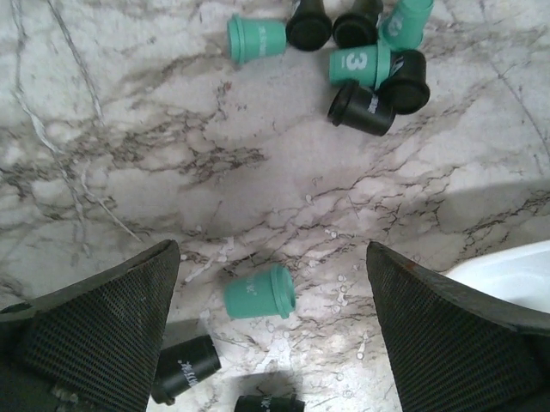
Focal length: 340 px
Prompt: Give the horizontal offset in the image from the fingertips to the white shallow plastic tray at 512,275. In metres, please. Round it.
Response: 0.18m to the right

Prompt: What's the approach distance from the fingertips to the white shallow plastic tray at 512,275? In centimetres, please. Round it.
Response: 4cm

